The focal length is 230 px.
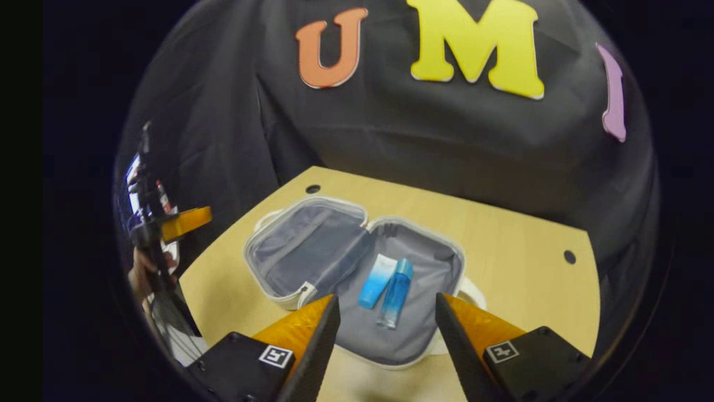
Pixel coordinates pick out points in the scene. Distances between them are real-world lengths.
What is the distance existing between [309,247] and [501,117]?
58.9 cm

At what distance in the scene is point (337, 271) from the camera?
41.5 cm

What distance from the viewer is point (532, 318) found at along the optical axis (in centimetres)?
27.8

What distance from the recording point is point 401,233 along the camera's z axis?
502 mm

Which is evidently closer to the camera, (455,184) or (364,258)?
(364,258)

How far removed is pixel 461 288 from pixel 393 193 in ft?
1.38

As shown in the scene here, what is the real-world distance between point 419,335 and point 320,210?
1.327 ft

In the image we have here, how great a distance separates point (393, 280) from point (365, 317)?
0.10m

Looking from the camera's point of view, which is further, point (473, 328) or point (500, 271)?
point (500, 271)

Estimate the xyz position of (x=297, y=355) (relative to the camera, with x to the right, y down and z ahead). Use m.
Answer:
(-0.031, 0.079, 0.077)

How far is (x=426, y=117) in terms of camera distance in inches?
23.24

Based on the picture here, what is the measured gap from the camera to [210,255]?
53.6 cm

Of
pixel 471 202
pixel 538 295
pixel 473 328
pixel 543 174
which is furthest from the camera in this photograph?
pixel 471 202

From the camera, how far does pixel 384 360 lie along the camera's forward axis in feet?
0.92

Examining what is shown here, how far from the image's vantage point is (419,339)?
0.953 ft

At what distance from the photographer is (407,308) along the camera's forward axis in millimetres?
363

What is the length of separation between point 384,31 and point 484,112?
43.3 centimetres

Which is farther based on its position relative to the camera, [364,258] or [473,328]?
[364,258]

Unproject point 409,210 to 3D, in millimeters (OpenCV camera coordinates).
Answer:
(147, 33, 624)

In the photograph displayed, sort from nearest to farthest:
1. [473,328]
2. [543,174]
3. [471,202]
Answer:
[473,328] < [543,174] < [471,202]

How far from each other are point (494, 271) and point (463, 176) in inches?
13.50

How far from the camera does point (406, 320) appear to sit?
0.34 m

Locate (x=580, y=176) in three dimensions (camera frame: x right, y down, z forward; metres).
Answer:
(0.604, -0.078, 0.375)
